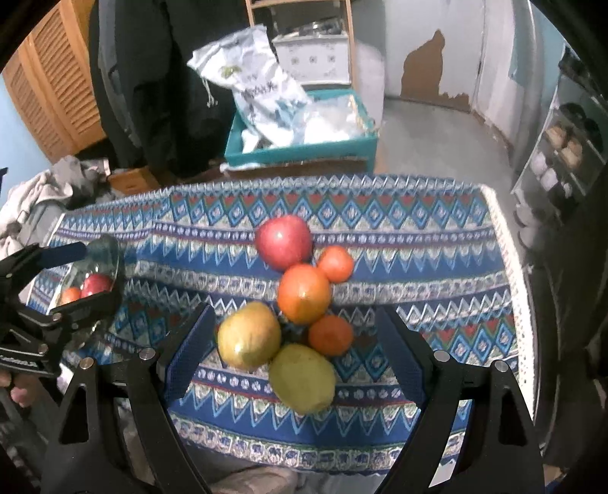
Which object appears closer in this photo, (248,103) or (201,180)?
(248,103)

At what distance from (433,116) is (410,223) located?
1312 millimetres

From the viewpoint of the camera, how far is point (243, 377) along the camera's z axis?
241mm

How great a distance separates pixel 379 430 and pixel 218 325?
235 millimetres

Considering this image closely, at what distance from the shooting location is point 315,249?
1.069 feet

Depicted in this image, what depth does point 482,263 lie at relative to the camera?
25.5cm

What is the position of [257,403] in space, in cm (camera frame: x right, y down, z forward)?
(-4.1, 17.6, 21.7)

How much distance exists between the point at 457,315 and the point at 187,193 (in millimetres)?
469

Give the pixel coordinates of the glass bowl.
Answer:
(99,266)

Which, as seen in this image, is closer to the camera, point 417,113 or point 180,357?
point 180,357

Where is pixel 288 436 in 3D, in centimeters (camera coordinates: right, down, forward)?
(-0.5, 19.8, 18.4)

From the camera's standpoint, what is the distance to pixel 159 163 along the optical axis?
59.3 centimetres

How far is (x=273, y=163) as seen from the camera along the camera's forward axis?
1.658 feet

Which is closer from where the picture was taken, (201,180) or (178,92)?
(178,92)

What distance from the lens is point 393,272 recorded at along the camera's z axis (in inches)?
11.46

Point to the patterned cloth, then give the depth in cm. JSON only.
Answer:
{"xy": [418, 243], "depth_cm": 30.2}

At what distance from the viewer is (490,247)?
257 millimetres

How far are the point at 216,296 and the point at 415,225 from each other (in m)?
0.304

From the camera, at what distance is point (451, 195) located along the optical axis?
1.016ft
